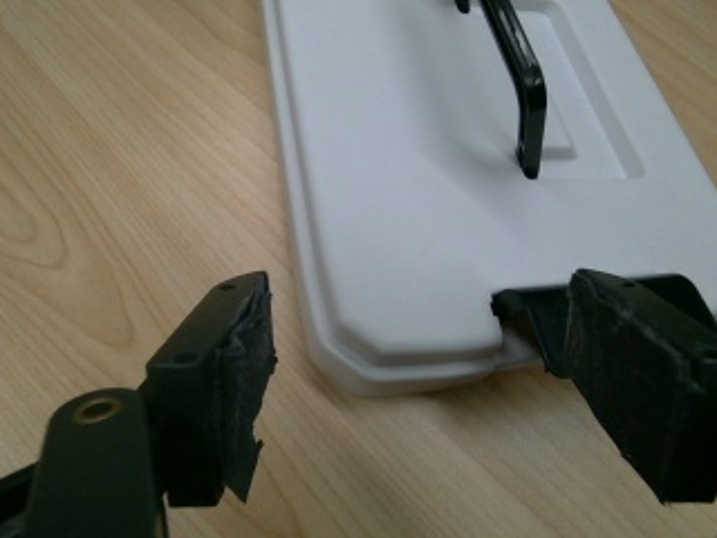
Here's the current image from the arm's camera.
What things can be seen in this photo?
A white plastic lid or case, a black handle, a black latch, gripper fingers, a wooden surface

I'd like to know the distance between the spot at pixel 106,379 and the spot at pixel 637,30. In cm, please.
33.4 centimeters

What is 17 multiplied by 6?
17 multiplied by 6 is 102.

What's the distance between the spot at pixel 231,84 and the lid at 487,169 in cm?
11.3 centimeters

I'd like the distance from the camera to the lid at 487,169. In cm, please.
17.6 centimeters

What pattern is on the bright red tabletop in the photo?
The tabletop isn't bright red; it is light brown with a wood-grain pattern.

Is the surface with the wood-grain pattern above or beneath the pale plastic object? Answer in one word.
Beneath

